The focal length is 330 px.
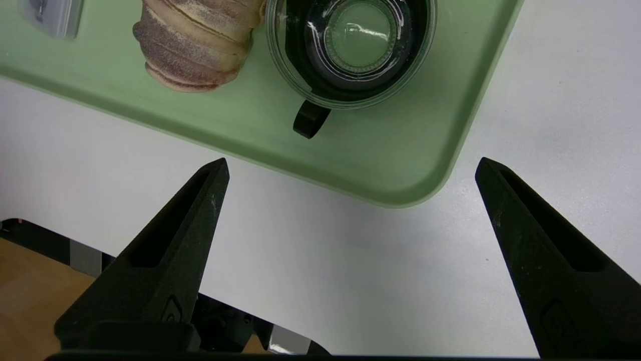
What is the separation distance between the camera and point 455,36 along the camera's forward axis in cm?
17.7

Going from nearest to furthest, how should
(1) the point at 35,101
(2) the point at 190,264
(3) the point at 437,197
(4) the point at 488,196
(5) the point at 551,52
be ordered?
(2) the point at 190,264
(4) the point at 488,196
(5) the point at 551,52
(3) the point at 437,197
(1) the point at 35,101

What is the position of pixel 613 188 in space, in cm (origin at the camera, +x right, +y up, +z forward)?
(16.4, -0.3, 18.2)

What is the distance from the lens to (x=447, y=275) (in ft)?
0.734

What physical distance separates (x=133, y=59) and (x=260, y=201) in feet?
0.444

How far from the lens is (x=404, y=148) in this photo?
0.665 feet

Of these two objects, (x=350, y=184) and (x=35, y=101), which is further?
(x=35, y=101)

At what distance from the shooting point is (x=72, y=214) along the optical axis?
297 mm

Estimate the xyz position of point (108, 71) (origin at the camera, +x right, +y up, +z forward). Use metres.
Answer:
(-0.158, 0.082, 0.237)

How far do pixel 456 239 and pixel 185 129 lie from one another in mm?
205

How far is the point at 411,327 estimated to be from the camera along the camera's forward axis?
24.4 cm

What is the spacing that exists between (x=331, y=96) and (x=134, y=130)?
0.573 ft

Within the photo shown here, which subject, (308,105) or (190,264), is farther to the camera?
(308,105)

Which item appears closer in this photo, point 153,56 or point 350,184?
point 153,56

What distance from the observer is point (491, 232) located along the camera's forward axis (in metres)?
0.207

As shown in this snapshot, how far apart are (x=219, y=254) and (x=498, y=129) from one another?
223mm

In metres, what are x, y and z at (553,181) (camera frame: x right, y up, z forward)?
(0.135, 0.001, 0.189)

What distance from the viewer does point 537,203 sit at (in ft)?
0.300

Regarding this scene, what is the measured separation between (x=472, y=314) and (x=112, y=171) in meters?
0.303

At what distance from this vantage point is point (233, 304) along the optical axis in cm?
28.3

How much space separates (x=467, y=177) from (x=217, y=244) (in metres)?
0.195

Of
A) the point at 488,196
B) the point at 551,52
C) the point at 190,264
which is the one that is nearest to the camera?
the point at 190,264

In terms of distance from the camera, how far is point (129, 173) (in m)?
0.265
